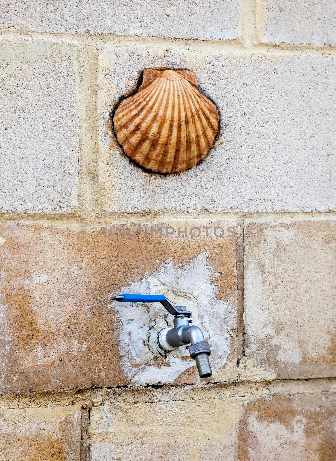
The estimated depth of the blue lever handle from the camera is 57.8 cm.
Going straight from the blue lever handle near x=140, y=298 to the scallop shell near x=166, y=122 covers 20.4 cm.
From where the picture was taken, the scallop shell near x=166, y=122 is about 61.2 cm away.
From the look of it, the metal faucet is 58.4 cm from the camera.
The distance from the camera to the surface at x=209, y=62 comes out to 64.8 cm.
